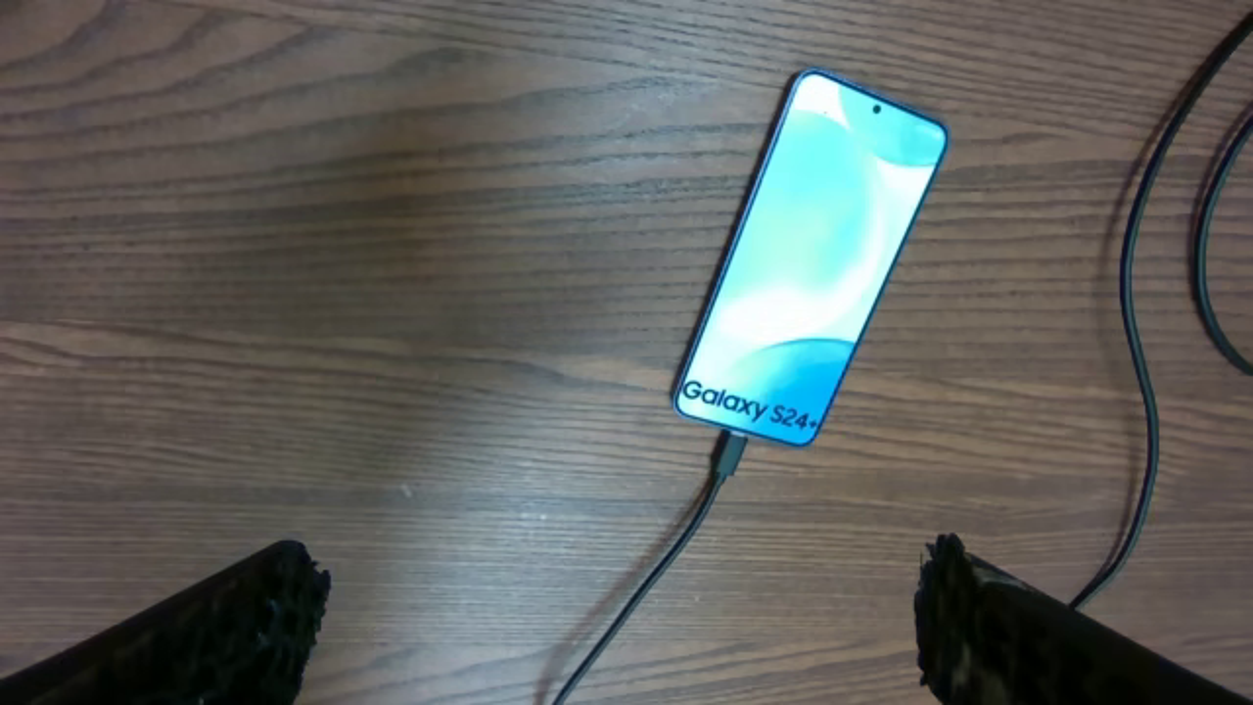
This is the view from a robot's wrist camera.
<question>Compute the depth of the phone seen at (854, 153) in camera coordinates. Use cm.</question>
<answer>That's 27.4 cm.</answer>
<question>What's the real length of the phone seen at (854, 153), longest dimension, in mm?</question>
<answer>close to 160 mm</answer>
